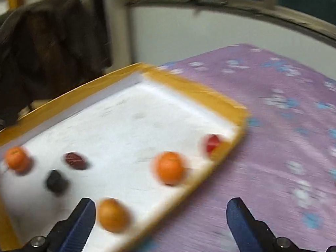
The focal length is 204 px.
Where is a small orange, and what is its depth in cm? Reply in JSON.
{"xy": [113, 215], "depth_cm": 16.7}
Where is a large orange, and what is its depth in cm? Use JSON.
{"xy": [17, 158], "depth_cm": 20.9}
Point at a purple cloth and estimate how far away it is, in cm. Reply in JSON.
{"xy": [278, 141], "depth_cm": 26.6}
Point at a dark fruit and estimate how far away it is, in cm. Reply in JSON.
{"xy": [56, 182], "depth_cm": 19.8}
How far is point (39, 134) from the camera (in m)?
0.273
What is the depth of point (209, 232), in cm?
17.9
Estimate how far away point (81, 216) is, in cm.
9.0
